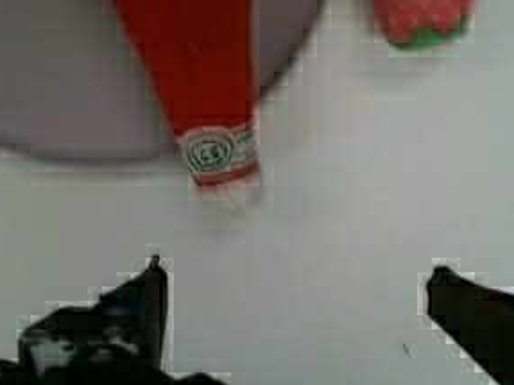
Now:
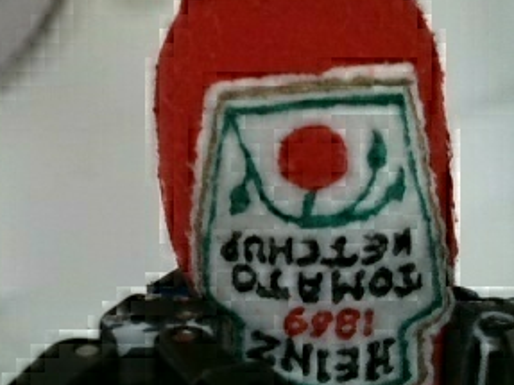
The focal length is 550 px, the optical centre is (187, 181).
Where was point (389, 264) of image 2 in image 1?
out of view
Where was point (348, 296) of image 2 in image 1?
out of view
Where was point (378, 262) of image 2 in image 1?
out of view
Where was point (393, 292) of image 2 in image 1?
moved
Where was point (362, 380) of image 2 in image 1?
moved
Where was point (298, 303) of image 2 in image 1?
out of view
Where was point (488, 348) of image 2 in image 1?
on the gripper
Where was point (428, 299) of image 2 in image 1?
moved
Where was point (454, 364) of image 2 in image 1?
on the gripper
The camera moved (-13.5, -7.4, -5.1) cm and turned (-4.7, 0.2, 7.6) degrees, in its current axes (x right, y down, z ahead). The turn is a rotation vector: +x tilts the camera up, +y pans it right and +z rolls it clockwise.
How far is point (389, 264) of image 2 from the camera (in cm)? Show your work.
Match in image 1: out of view, so can't triangulate
Estimated depth: about 12.9 cm
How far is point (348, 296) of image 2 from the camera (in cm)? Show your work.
Match in image 1: out of view, so can't triangulate
Estimated depth: about 12.9 cm
